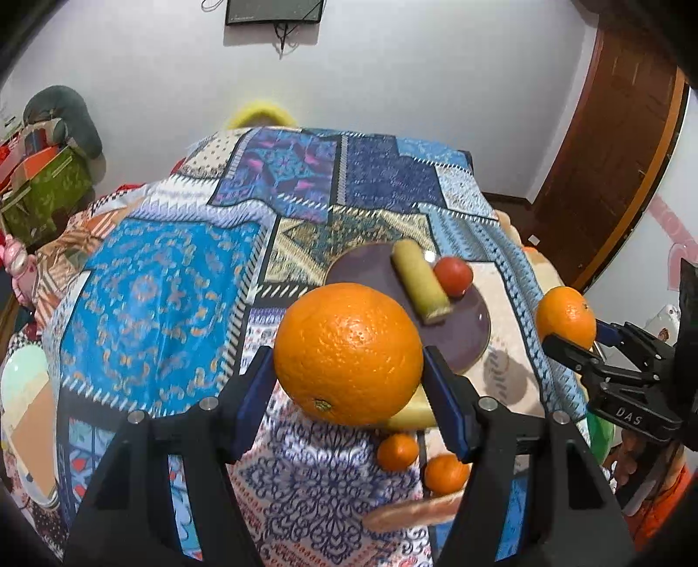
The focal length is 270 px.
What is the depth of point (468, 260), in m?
0.38
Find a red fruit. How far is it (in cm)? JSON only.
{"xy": [454, 274], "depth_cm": 29.0}
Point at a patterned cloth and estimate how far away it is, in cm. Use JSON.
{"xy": [192, 282], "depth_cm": 25.0}
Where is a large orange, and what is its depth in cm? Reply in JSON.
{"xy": [347, 347], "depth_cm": 8.6}
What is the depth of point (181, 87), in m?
0.78
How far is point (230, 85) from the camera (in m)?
0.86
